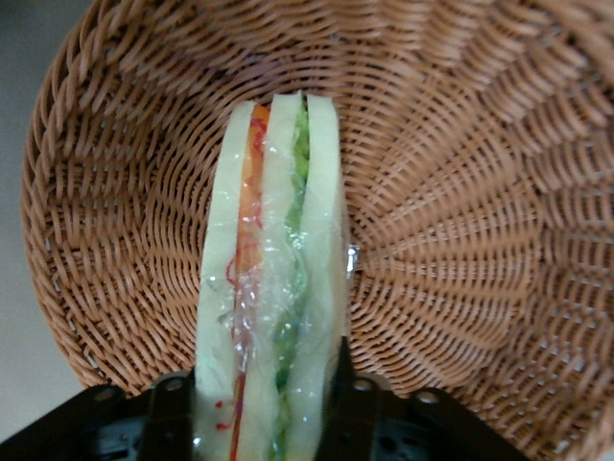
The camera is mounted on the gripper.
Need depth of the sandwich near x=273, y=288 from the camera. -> 125 millimetres.
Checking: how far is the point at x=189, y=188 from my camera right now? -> 206 millimetres.
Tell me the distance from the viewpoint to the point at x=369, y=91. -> 178 millimetres.
